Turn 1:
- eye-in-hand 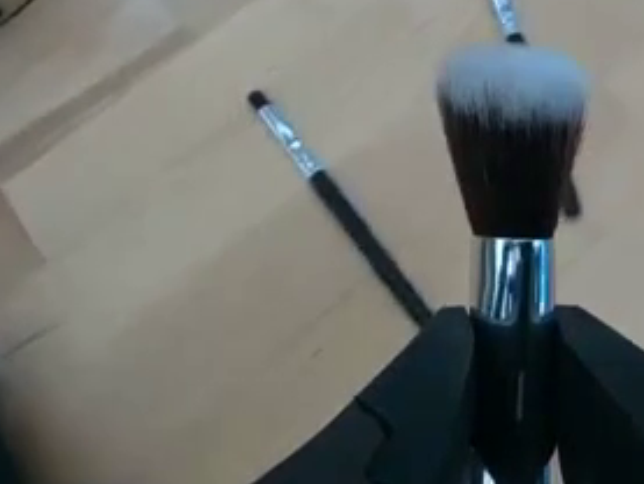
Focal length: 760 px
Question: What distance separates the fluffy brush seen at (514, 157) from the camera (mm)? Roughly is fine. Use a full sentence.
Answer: In camera coordinates, the fluffy brush seen at (514, 157) has a depth of 89mm.

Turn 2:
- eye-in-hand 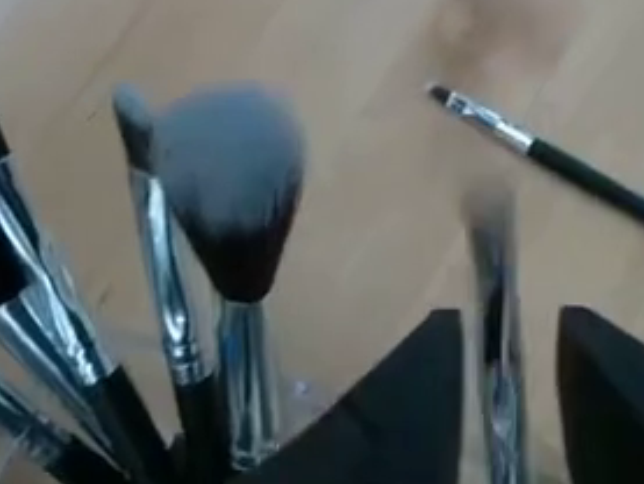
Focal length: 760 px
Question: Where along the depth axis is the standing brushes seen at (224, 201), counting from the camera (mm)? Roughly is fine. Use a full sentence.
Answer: The scene depth at the standing brushes seen at (224, 201) is 97mm.

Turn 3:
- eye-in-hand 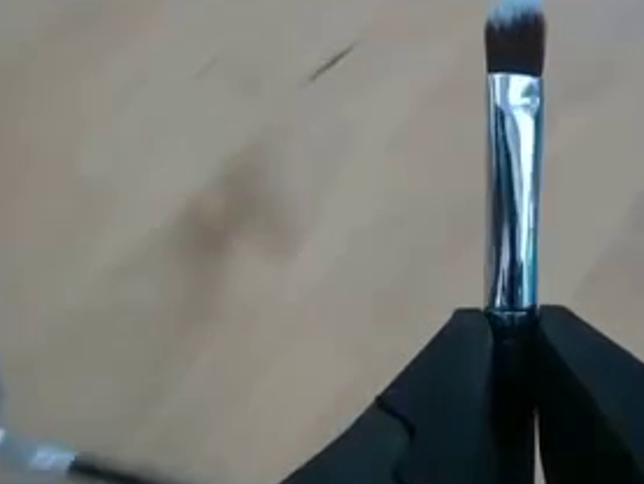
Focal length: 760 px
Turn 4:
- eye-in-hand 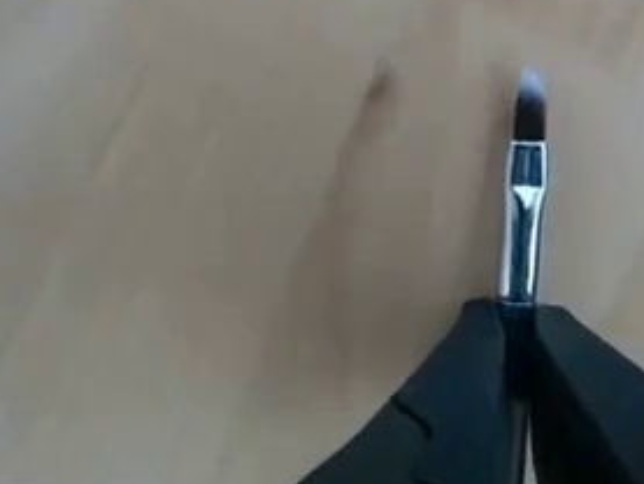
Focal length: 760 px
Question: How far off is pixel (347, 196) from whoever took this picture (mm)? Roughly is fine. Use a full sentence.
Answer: The camera sees pixel (347, 196) at a depth of 71mm.

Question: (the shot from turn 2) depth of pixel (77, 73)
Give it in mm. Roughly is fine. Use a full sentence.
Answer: Pixel (77, 73) lies at roughly 266mm from the camera.

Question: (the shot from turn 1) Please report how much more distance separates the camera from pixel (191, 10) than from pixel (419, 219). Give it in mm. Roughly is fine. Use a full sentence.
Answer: Relative to the camera, pixel (191, 10) is deeper than pixel (419, 219) by 70mm.

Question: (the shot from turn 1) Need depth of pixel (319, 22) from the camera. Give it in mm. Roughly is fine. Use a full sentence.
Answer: Pixel (319, 22) has a depth from the camera of 329mm.

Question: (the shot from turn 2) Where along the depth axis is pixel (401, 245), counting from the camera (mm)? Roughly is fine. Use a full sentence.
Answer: The camera is separated from pixel (401, 245) by 217mm.

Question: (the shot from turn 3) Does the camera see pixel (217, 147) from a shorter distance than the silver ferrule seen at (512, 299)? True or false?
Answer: false

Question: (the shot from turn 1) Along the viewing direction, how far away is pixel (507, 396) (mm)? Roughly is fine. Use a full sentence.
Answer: Pixel (507, 396) is at a depth of 94mm.

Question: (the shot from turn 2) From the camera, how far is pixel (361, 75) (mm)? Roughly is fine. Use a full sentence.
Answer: Relative to the camera, pixel (361, 75) sits at a depth of 236mm.

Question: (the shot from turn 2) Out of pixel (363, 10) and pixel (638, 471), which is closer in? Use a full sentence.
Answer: Between pixel (363, 10) and pixel (638, 471), the one that comes first in depth is pixel (638, 471).

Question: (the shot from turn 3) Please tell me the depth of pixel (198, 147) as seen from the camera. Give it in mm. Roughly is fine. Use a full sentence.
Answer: Measured from the camera, pixel (198, 147) is 296mm away.

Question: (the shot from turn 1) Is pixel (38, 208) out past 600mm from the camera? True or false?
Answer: false

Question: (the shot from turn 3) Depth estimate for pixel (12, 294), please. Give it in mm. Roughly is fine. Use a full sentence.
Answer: The distance from the camera to pixel (12, 294) is 273mm.

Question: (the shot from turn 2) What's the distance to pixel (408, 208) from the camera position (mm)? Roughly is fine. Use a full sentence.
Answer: The depth of pixel (408, 208) is 219mm.

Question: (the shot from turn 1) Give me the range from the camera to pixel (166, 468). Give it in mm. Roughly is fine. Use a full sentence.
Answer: The distance between the lens and pixel (166, 468) is 271mm.

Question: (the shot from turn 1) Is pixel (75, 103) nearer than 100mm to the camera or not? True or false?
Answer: false

